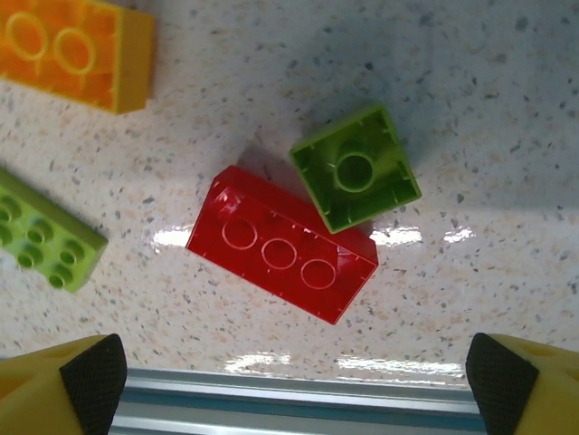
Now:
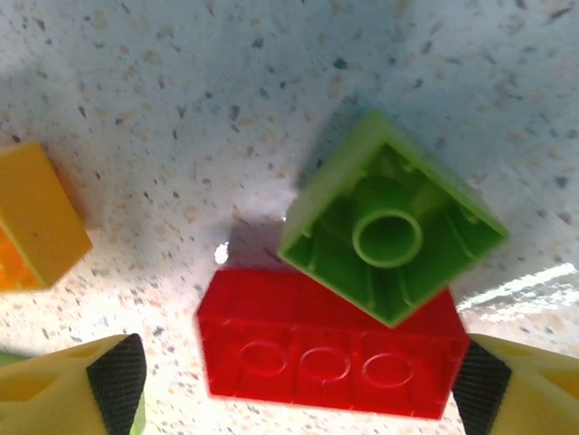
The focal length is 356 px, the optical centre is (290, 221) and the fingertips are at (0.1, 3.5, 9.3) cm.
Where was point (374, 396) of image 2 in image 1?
[299, 291]
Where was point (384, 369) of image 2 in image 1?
[315, 272]
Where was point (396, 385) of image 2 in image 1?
[318, 288]
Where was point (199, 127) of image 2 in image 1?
[265, 62]
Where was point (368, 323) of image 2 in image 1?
[320, 228]
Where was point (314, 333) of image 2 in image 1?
[283, 225]
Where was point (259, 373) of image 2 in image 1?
[230, 244]
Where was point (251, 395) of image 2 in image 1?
[215, 260]
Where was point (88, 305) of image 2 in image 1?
[105, 156]
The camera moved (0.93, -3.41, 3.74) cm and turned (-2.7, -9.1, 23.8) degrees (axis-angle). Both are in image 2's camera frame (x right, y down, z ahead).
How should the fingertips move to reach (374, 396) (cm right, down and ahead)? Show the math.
Match in image 1: (299, 291)
Lens distortion: small
Corrected for the turn = (299, 291) rotated by (2.7, 9.1, -23.8) degrees = (379, 254)
Disparity in y = 254 − 396 = -142 px
Pixels from centre = 254 − 221 = 33 px
Depth = (focal length × move down − pixels from centre × move ahead) / disparity = (356 × (-3.41) − 33 × 3.74) / (-142) = (-1213.96 − 123.42) / (-142) = -1337.38 / (-142) = 9.4 cm
Right of the camera = (x − centre x) × depth / focal length = (374 − 290) × 9.4 / 356 = 2.2 cm
Down from the camera = (y − centre y) × depth / focal length = (396 − 221) × 9.4 / 356 = 4.6 cm
Offset = (right, down, depth) − fingertips = (2.2, 4.6, 9.4) − (0.1, 3.5, 9.3) = (2.1, 1.1, 0.1) cm
Between the fingers? maybe
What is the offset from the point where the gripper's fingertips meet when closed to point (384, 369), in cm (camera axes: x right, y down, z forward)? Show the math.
Match in image 1: (315, 272)
Lens distortion: small
Corrected for the turn = (315, 272) rotated by (2.7, 9.1, -23.8) degrees = (387, 230)
Disparity in y = 230 − 369 = -139 px
Pixels from centre = 230 − 221 = 9 px
Depth = (focal length × move down − pixels from centre × move ahead) / disparity = (356 × (-3.41) − 9 × 3.74) / (-139) = (-1213.96 − 33.66) / (-139) = -1247.62 / (-139) = 9.0 cm
Right of the camera = (x − centre x) × depth / focal length = (384 − 290) × 9.0 / 356 = 2.4 cm
Down from the camera = (y − centre y) × depth / focal length = (369 − 221) × 9.0 / 356 = 3.7 cm
Offset = (right, down, depth) − fingertips = (2.4, 3.7, 9.0) − (0.1, 3.5, 9.3) = (2.3, 0.2, -0.3) cm
Between the fingers? maybe
